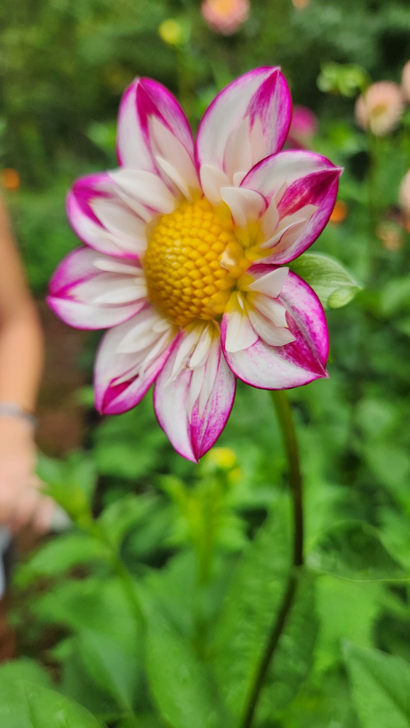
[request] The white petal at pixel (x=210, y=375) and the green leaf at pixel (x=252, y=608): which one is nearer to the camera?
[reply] The white petal.
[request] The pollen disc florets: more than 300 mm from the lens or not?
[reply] No.
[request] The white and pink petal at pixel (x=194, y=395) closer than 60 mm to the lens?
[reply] No.
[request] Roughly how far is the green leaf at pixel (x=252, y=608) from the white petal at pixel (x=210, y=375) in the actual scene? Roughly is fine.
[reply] Approximately 117 mm.
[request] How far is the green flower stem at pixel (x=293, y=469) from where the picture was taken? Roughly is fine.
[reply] Approximately 153 mm.
